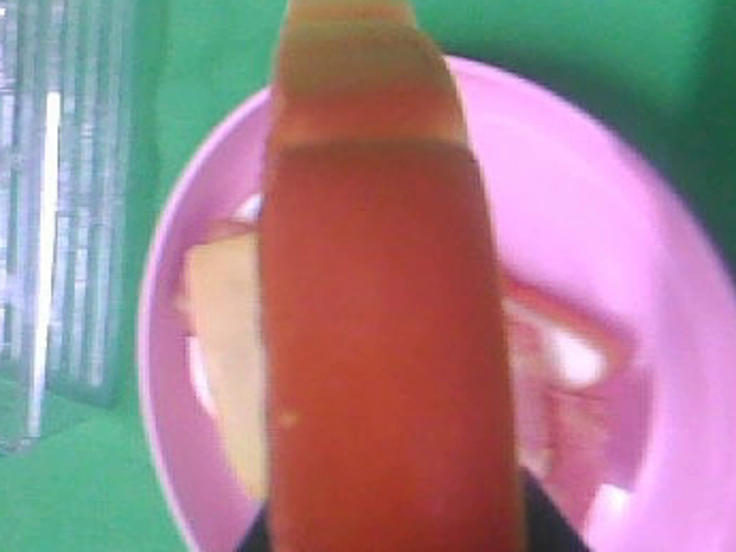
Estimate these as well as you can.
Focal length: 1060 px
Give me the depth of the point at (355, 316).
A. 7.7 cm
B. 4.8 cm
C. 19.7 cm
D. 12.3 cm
A
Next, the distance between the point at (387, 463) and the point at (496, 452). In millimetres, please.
8 mm
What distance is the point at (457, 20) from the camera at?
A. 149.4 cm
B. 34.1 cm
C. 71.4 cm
B
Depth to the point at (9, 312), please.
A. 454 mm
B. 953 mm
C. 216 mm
A
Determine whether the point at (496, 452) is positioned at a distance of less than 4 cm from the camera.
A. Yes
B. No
B
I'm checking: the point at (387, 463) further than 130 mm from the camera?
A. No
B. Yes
A
